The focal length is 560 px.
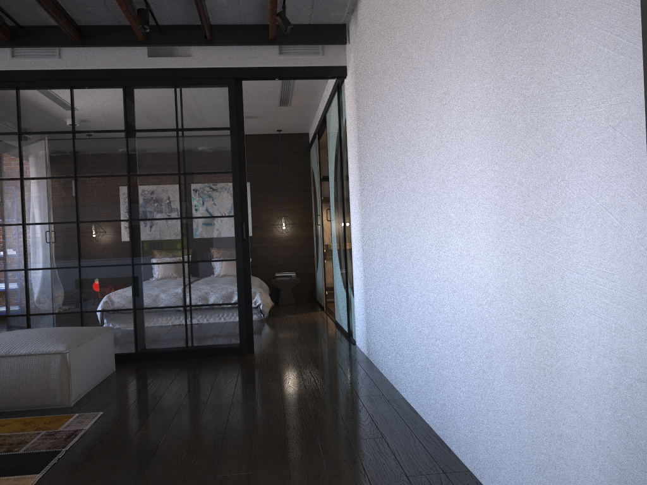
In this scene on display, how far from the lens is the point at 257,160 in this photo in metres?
9.00

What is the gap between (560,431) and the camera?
58.9 inches

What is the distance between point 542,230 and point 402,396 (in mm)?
1994

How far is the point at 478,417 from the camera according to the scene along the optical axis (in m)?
2.09

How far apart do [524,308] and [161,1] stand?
3.57 metres

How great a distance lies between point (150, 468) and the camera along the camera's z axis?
2.37 m

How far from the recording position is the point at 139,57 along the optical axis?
15.4 feet

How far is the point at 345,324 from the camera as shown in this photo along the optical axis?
18.3ft

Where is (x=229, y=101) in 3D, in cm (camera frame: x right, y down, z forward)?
(-81, -123, 478)

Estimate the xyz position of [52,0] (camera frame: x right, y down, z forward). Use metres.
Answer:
(-1.88, -1.70, 3.88)

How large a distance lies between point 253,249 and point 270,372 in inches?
198

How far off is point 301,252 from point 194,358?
4481mm

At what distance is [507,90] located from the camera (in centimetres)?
172

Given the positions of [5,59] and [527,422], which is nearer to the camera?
[527,422]

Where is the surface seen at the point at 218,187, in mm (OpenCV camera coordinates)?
(-891, -502, 4775)

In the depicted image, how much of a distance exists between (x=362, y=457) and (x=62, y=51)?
4.08 metres

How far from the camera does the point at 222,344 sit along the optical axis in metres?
4.78

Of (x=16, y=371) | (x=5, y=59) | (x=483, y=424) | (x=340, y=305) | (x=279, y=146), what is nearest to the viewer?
(x=483, y=424)

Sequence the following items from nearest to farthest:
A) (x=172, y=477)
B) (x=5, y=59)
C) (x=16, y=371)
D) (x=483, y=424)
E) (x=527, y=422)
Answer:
(x=527, y=422), (x=483, y=424), (x=172, y=477), (x=16, y=371), (x=5, y=59)

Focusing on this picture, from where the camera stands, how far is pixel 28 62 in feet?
15.1

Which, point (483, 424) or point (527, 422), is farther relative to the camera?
point (483, 424)

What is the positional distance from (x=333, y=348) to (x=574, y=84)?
3.79m

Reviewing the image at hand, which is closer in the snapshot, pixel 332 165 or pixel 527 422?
pixel 527 422
